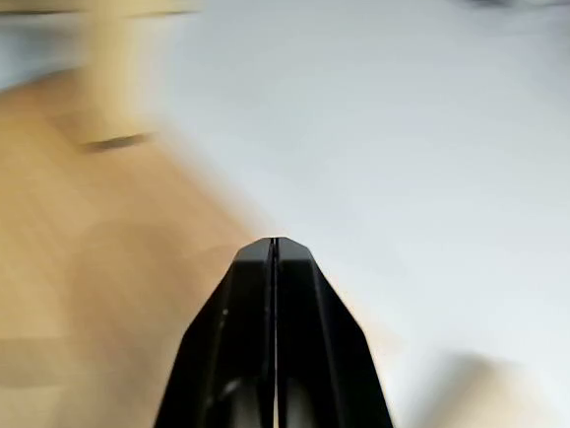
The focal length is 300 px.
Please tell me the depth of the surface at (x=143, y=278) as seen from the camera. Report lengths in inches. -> ~5.4 in
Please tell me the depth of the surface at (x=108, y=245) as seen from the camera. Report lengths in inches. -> ~5.6 in
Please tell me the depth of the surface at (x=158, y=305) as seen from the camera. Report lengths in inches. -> ~5.2 in
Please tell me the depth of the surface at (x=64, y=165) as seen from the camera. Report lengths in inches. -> ~6.3 in
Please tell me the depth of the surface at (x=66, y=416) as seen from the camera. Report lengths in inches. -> ~4.2 in
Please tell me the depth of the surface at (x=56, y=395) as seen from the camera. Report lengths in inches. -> ~4.3 in
